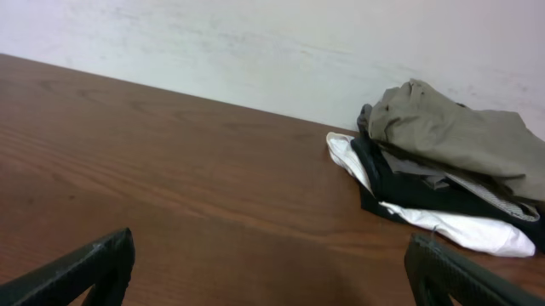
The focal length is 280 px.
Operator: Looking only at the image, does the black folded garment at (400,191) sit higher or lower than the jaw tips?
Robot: higher
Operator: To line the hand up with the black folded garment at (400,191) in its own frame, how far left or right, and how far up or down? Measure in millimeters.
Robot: right: 168 millimeters, then down: 124 millimeters
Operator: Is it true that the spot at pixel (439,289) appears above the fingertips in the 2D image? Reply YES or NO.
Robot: NO
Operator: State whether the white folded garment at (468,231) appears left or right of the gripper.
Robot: right
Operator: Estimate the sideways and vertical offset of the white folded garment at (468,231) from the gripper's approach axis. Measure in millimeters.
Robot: right: 252 millimeters, then down: 166 millimeters
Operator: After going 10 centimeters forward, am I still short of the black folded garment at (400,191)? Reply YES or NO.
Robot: YES
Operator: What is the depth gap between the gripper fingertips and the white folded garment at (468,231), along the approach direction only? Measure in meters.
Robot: 0.205 meters
